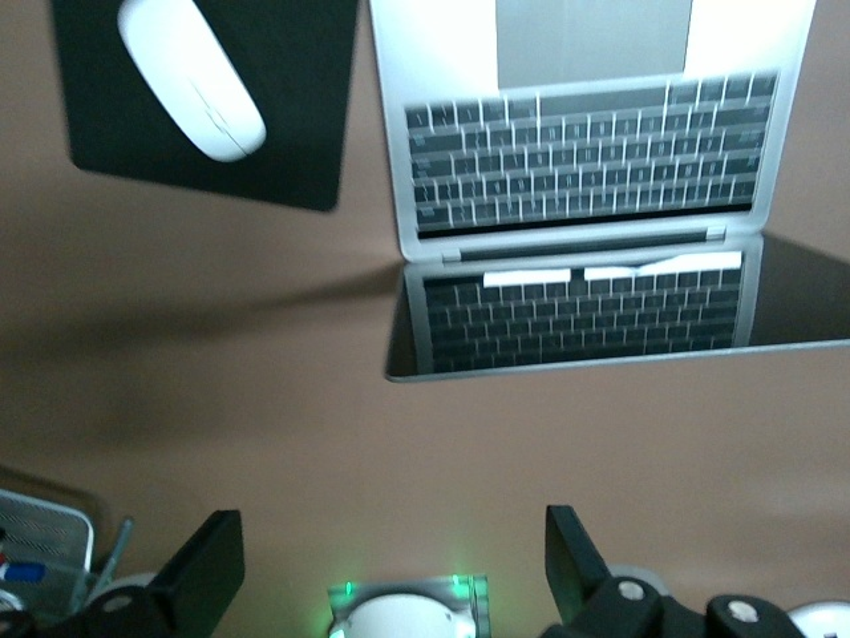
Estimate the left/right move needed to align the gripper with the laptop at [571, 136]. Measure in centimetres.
Should be 11.7 cm right.
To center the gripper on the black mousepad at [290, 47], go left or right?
Should be left.
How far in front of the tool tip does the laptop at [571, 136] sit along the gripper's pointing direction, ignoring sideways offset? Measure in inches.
9.4 in in the pointing direction.
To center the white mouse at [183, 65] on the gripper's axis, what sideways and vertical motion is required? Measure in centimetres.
The gripper should go 15.6 cm left and 22.1 cm up.
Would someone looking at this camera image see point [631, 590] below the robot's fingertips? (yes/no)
Yes.
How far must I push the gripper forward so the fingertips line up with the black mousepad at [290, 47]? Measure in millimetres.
219 mm from the fingertips.
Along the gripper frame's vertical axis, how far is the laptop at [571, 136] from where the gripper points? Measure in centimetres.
In the tool frame, the vertical correction needed to align with the laptop at [571, 136] is 18.4 cm up.
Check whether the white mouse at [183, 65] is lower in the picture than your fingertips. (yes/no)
No.
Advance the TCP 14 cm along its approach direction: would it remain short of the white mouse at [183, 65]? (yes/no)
yes
